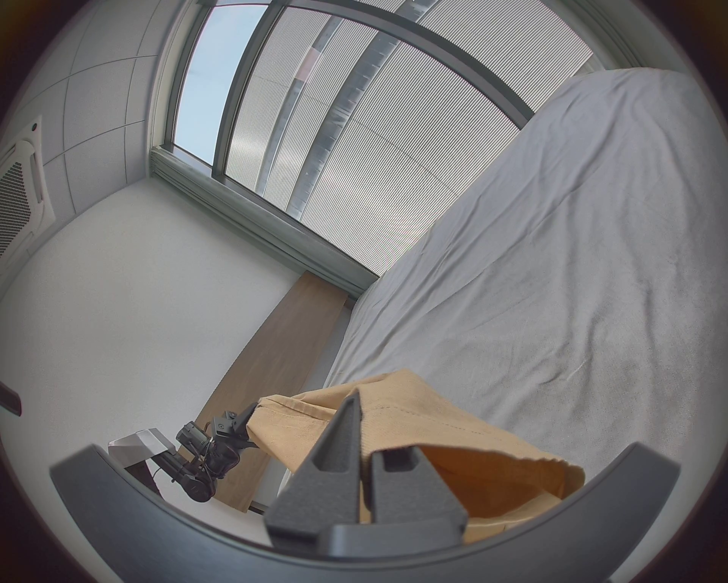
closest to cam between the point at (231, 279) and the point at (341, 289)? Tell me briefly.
Going with the point at (231, 279).
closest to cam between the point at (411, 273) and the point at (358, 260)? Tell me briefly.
Going with the point at (411, 273).
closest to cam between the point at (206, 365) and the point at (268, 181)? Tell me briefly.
Going with the point at (206, 365).
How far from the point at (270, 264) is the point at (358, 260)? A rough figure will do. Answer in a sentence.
I get 2 feet.
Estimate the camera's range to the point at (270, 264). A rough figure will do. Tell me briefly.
Somewhere near 5 feet.
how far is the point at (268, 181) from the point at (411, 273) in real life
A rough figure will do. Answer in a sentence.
It's about 4 feet.
